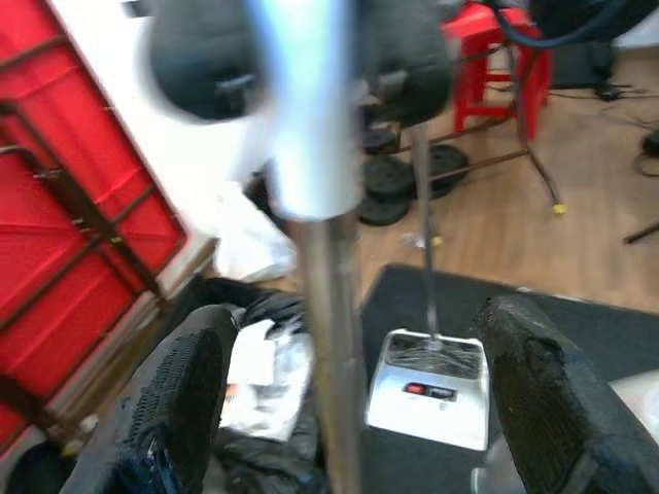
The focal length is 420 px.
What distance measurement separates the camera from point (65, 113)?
93.7 cm

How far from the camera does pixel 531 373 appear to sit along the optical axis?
77 millimetres

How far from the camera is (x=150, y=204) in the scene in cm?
116.3

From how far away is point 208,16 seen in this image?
97 mm

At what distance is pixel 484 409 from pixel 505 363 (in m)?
0.957

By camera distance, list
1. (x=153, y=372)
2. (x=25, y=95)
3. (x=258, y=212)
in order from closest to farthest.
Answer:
1. (x=153, y=372)
2. (x=25, y=95)
3. (x=258, y=212)

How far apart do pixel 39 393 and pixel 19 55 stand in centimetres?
73.0

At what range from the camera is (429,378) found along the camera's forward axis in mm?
998

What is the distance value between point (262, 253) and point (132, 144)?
19.00 inches

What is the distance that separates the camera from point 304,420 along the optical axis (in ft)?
2.731

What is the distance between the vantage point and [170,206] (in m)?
1.214

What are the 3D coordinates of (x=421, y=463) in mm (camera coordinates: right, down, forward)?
(186, 463, 881)

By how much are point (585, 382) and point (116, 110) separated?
47.14 inches

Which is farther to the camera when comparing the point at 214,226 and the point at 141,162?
the point at 214,226

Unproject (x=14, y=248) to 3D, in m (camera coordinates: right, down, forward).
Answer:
(-0.666, 0.003, 0.854)

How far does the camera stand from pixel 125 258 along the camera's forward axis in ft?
3.415

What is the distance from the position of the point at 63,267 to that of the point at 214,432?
1.050 metres

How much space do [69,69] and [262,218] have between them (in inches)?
24.25

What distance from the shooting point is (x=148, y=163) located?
1.149 metres

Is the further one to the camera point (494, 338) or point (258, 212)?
point (258, 212)

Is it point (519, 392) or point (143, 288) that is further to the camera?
point (143, 288)

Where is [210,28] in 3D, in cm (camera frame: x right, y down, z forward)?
(-2.9, -5.2, 9.7)

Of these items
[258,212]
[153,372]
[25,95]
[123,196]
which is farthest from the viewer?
[258,212]
